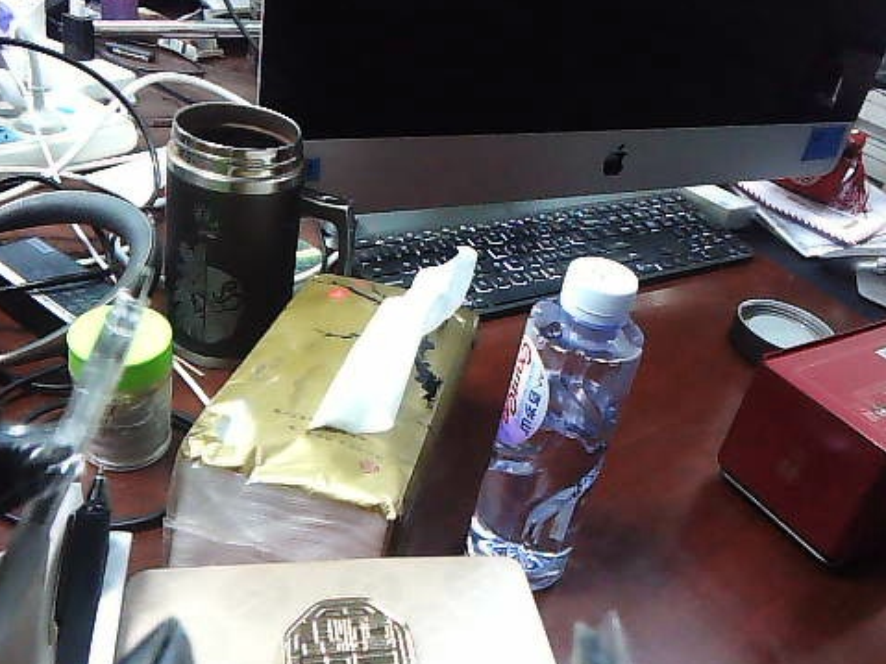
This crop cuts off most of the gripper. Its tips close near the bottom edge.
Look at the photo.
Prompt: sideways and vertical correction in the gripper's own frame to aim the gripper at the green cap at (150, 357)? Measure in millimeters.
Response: Shift 152 mm left and 161 mm down.

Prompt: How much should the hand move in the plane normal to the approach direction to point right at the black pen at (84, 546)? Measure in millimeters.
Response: Shift 119 mm left and 134 mm down.

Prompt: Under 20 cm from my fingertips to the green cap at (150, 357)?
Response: no

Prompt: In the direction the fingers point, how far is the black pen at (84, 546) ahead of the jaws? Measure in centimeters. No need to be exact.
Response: That'd be 14 cm.

